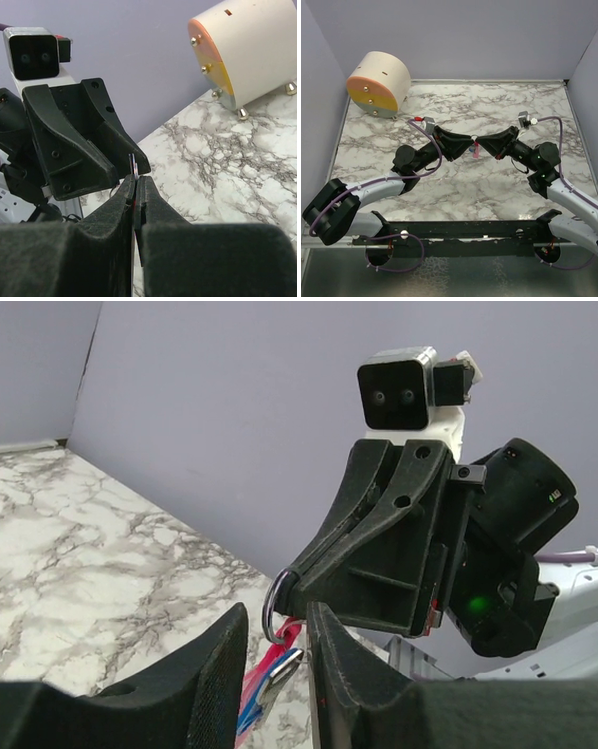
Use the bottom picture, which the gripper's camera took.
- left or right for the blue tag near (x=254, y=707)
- left
